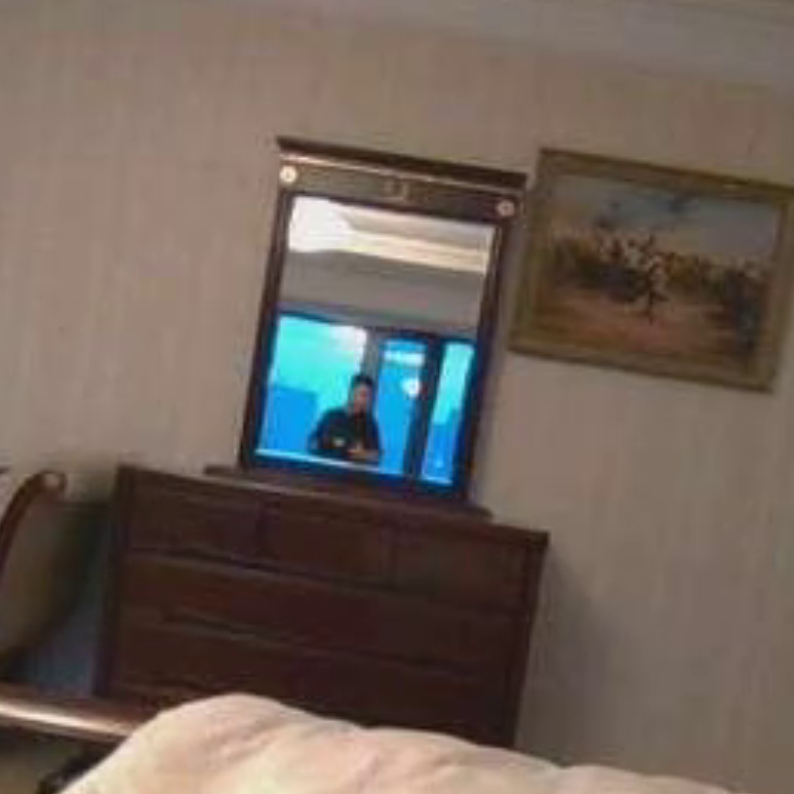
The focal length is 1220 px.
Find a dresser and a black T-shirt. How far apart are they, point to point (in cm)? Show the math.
Dresser: at (321, 601), depth ≈ 317.6 cm
Black T-shirt: at (343, 432), depth ≈ 358.7 cm
Offset across the image ≈ 48.6 cm
Depth offset = 358.7 - 317.6 = 41.1 cm
Total distance = sqrt(offset across the image^2 + depth offset^2) = sqrt(48.6^2 + 41.1^2) = 63.6 cm
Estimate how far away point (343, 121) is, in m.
3.553
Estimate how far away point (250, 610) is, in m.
3.181
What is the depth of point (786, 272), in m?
3.566
